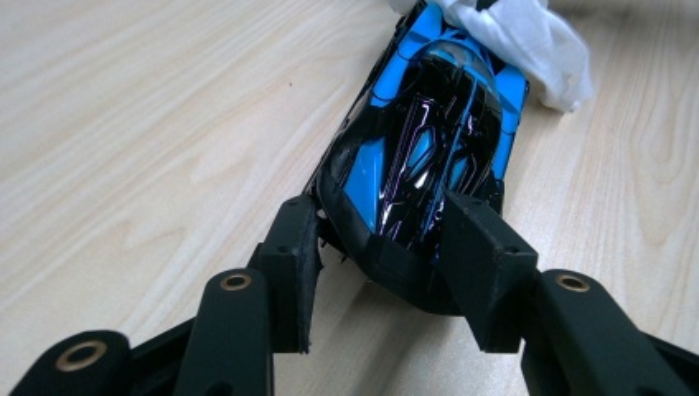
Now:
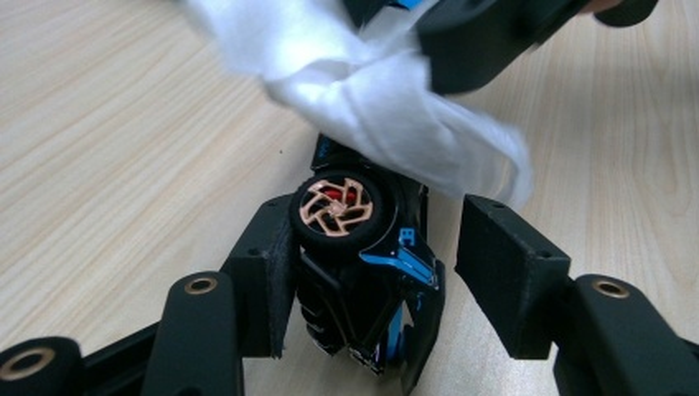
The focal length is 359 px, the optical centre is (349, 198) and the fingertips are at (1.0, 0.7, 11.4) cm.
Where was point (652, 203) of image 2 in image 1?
[640, 169]
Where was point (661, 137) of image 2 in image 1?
[668, 111]
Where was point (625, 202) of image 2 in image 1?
[614, 164]
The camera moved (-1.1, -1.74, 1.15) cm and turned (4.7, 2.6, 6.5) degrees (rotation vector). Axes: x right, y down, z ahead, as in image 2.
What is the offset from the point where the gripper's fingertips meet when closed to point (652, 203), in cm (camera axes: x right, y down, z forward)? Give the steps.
Match in image 1: (640, 169)
Lens distortion: small
With the camera's turn undone = (640, 169) rotated by (-4.7, -2.6, -6.5) degrees = (609, 168)
Disparity in x = 609 - 652 = -43 px
Pixels from centre = 609 - 349 = 260 px
Depth = (focal length · move right - pixels from centre · move ahead) / disparity = (359 · (-1.1) - 260 · 1.15) / (-43) = (-394.9 - 299) / (-43) = -693.9 / (-43) = 16.1 cm
Right of the camera = (x - centre x) · depth / focal length = (652 - 349) · 16.1 / 359 = 13.6 cm
Down from the camera = (y - centre y) · depth / focal length = (203 - 198) · 16.1 / 359 = 0.2 cm
Offset = (right, down, depth) - fingertips = (13.6, 0.2, 16.1) - (1.0, 0.7, 11.4) = (12.6, -0.5, 4.7) cm
Would closing now pinch that exact spot? no
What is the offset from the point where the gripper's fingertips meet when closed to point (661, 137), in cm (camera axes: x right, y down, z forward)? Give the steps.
Match in image 1: (668, 111)
Lens distortion: small
With the camera's turn undone = (668, 111) rotated by (-4.7, -2.6, -6.5) degrees = (625, 112)
Disparity in x = 625 - 661 = -36 px
Pixels from centre = 625 - 349 = 276 px
Depth = (focal length · move right - pixels from centre · move ahead) / disparity = (359 · (-1.1) - 276 · 1.15) / (-36) = (-394.9 - 317.4) / (-36) = -712.3 / (-36) = 19.8 cm
Right of the camera ≈ 17.4 cm
Down from the camera ≈ -3.4 cm
Offset = (right, down, depth) - fingertips = (17.4, -3.4, 19.8) - (1.0, 0.7, 11.4) = (16.4, -4.1, 8.4) cm
Would closing now pinch that exact spot? no
